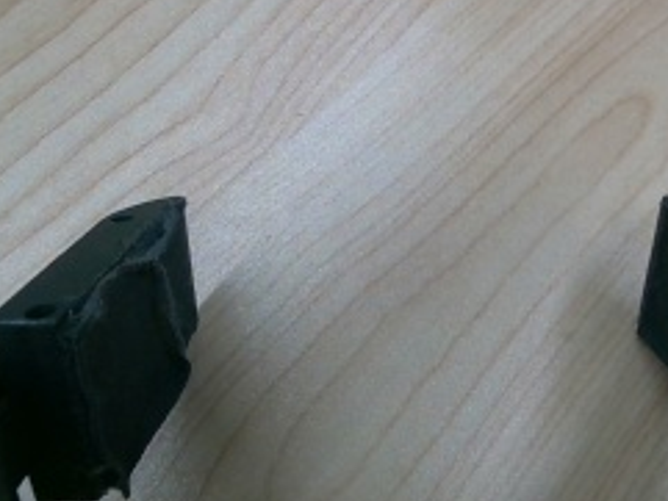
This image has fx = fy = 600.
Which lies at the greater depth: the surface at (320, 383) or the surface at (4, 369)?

The surface at (320, 383)

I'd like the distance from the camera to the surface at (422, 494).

Roughly 9.0 cm

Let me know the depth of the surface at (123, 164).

Roughly 11.8 cm

